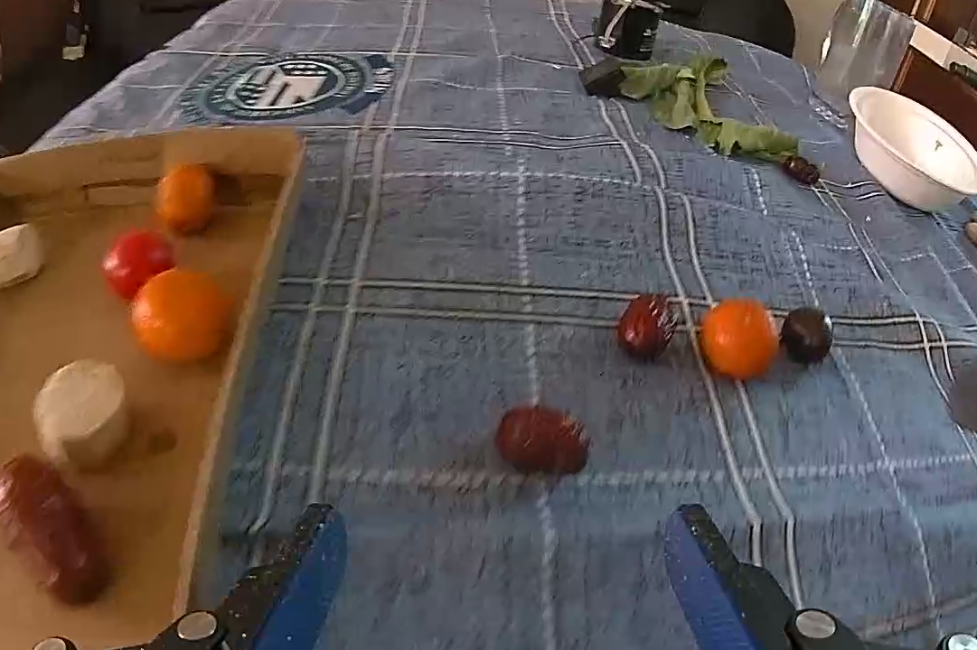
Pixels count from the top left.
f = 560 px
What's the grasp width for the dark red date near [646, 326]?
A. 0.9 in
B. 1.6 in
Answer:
A. 0.9 in
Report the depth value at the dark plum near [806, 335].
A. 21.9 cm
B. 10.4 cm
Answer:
A. 21.9 cm
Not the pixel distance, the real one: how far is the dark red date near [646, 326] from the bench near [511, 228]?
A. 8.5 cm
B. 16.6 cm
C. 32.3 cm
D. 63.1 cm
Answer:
A. 8.5 cm
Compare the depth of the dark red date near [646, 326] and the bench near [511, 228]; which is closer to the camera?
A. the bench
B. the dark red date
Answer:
B. the dark red date
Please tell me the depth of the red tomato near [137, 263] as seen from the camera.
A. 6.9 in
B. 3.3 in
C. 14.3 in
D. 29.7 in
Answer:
A. 6.9 in
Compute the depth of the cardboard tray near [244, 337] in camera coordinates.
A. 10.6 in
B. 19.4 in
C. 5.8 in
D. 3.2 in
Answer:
C. 5.8 in
